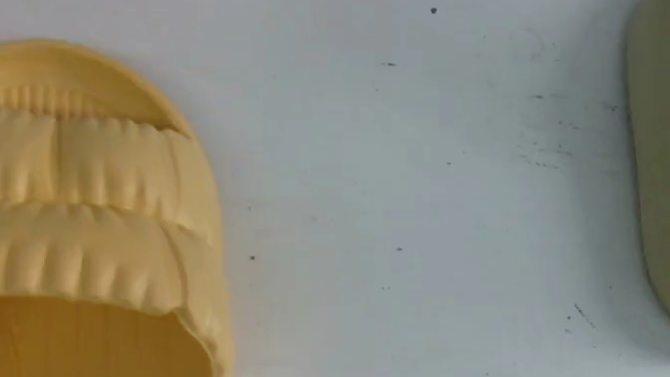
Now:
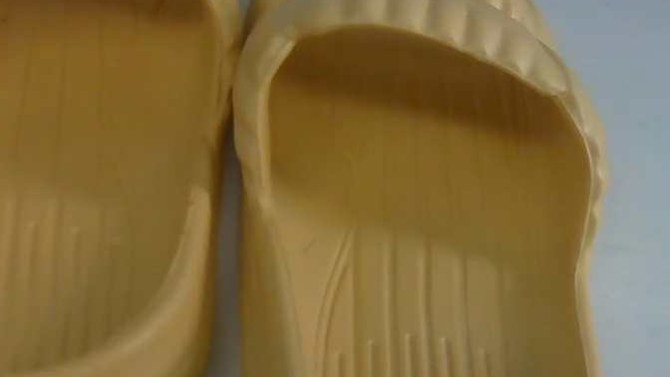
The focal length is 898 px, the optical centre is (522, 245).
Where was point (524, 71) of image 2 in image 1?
[138, 302]
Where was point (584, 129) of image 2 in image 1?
[200, 331]
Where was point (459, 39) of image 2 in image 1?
[73, 290]
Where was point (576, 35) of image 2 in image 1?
[257, 116]
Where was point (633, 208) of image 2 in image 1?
[290, 314]
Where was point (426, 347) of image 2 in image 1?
out of view
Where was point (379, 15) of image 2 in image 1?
out of view
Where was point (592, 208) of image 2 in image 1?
out of view
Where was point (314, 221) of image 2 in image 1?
out of view
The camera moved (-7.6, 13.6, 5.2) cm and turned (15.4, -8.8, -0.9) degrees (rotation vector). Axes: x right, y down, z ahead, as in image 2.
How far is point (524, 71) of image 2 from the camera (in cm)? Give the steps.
Match in image 1: (138, 302)
Lens distortion: small
With the camera's turn undone = (138, 302) rotated by (-15.4, 8.8, 0.9) degrees = (275, 540)
Shift in y = 540 − 71 = 469 px
Pixels from centre = 540 − 245 = 295 px
Depth = (focal length × move down − pixels from centre × move ahead) / shift = (898 × 13.6 − 295 × 5.2) / 469 = (12212.8 − 1534) / 469 = 10678.8 / 469 = 22.8 cm
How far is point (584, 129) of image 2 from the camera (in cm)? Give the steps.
Match in image 1: (200, 331)
Lens distortion: small
With the camera's turn undone = (200, 331) rotated by (-15.4, 8.8, 0.9) degrees = (331, 574)
Shift in y = 574 − 129 = 445 px
Pixels from centre = 574 − 245 = 329 px
Depth = (focal length × move down − pixels from centre × move ahead) / shift = (898 × 13.6 − 329 × 5.2) / 445 = (12212.8 − 1710.8) / 445 = 10502 / 445 = 23.6 cm
